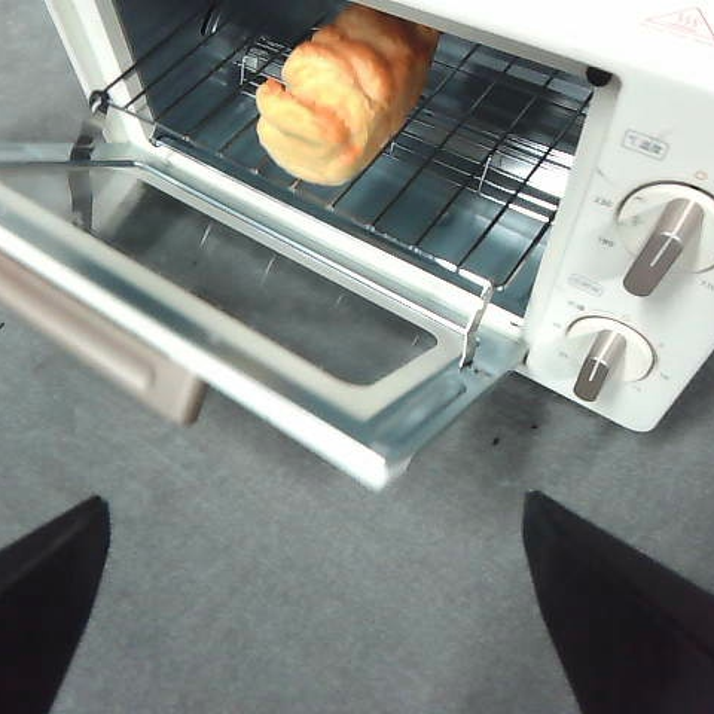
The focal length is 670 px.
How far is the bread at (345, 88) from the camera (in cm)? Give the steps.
Physical span ≈ 6.2 cm
Opposite edges: (298, 44), (394, 133)
Span in the image = √((394 - 298)² + (133 - 44)²) = 131 px
Depth = focal length × physical span / span in the image = 670 × 6.2 / 131 = 31.7 cm
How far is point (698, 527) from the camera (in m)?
0.32
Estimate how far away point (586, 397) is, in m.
0.29
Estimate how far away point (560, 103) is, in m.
0.41
